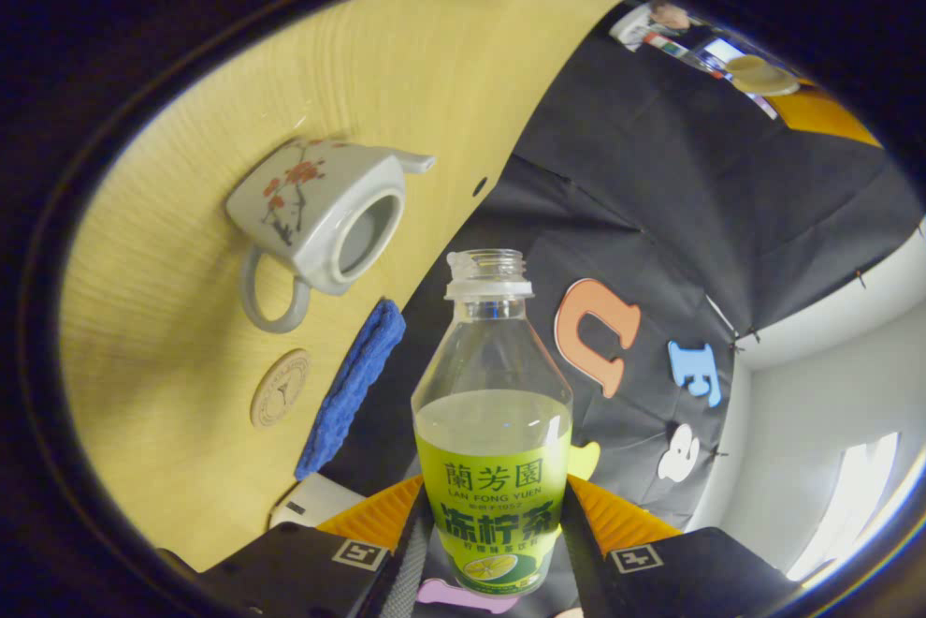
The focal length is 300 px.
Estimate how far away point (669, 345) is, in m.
1.020
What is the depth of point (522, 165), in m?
0.883
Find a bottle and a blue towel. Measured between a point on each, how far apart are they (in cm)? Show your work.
Bottle: pixel (494, 391), depth ≈ 9.9 cm
Blue towel: pixel (382, 331), depth ≈ 45.8 cm
Difference in the image plane ≈ 19.7 cm
Depth difference = 45.8 - 9.9 = 35.9 cm
Straight-line distance = √(difference in the image plane² + depth difference²) = √(19.7² + 35.9²) = 40.9 cm
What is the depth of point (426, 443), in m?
0.101
